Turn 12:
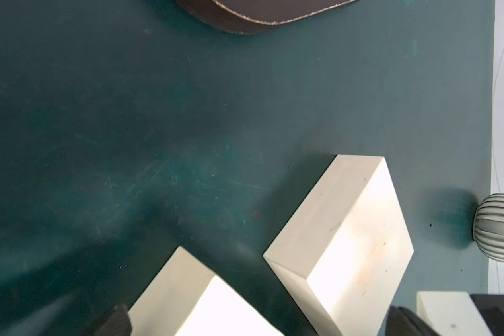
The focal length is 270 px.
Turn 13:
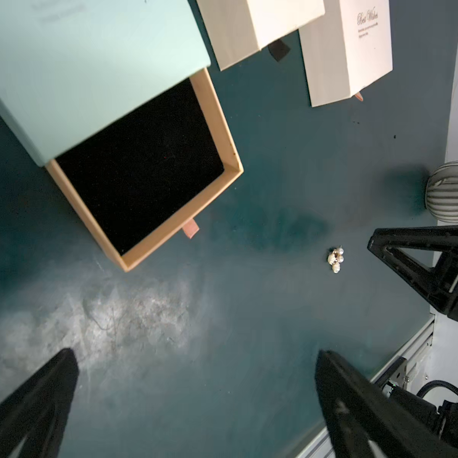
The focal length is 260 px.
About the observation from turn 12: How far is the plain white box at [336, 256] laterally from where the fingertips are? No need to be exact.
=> right by 4 centimeters
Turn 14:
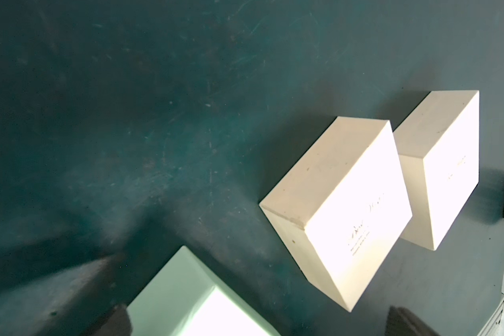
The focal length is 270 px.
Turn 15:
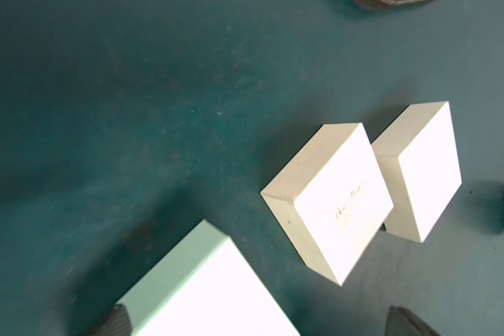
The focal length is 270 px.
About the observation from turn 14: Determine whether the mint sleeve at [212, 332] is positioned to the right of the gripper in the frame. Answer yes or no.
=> no
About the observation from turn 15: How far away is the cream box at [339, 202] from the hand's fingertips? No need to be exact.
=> 11 centimeters
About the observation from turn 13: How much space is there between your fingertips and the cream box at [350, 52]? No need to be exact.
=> 24 centimeters
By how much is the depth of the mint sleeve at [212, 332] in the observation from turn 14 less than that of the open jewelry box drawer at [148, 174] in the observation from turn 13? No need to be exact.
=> 4 centimeters
